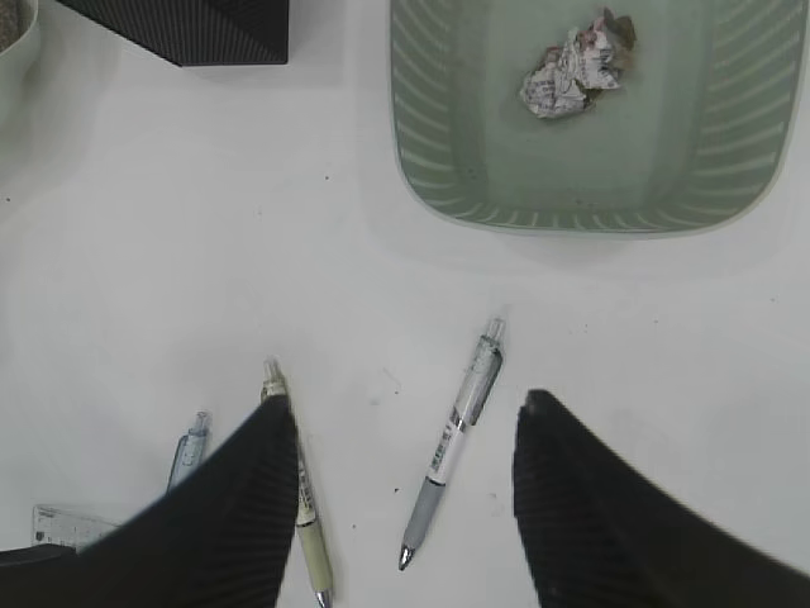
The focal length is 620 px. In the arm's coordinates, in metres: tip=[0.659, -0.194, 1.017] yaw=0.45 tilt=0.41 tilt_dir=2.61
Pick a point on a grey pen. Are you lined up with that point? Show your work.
Grey pen: pixel (487, 360)
Going straight down, the gripper lands at: (489, 289)
Gap right in the picture ~ 0.000 m
Gap up in the picture ~ -0.038 m
Picture right, in the arm's axes = (cos(yaw), sin(yaw)) = (cos(0.45), sin(0.45)) = (0.900, 0.435)
Picture up, in the arm's axes = (-sin(yaw), cos(yaw)) = (-0.435, 0.900)
Move = gap right * picture right + gap up * picture up = 0.000 * (0.900, 0.435) + (-0.038) * (-0.435, 0.900) = (0.017, -0.034) m
Target = tip + move = (0.659, -0.194) + (0.017, -0.034) = (0.676, -0.228) m
Distance to move = sqrt(0.017**2 + (-0.034)**2) = 0.038 m
Lined up (within 0.02 m)? 0.038 >= 0.02, so no
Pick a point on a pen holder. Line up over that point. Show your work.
Pen holder: pixel (193, 32)
Going straight down, the gripper lands at: (489, 289)
Gap right in the picture ~ -0.142 m
Gap up in the picture ~ 0.130 m
Picture right, in the arm's axes = (cos(yaw), sin(yaw)) = (cos(0.45), sin(0.45)) = (0.900, 0.435)
Picture up, in the arm's axes = (-sin(yaw), cos(yaw)) = (-0.435, 0.900)
Move = gap right * picture right + gap up * picture up = -0.142 * (0.900, 0.435) + 0.130 * (-0.435, 0.900) = (-0.184, 0.055) m
Target = tip + move = (0.659, -0.194) + (-0.184, 0.055) = (0.475, -0.139) m
Distance to move = sqrt((-0.184)**2 + 0.055**2) = 0.192 m
Lined up before moving (within 0.02 m)? 0.192 >= 0.02, so no
